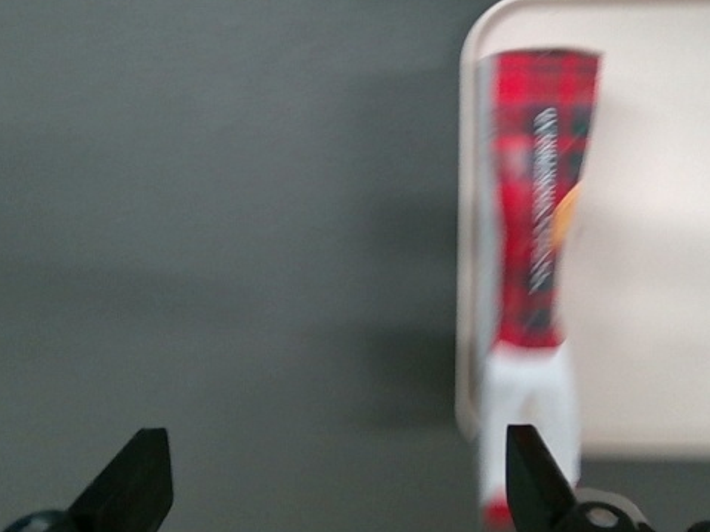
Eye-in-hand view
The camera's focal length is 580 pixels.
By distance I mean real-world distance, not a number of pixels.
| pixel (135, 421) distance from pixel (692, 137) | 375 mm |
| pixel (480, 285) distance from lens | 334 mm |
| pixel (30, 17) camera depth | 322 mm |
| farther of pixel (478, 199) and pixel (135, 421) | pixel (135, 421) |
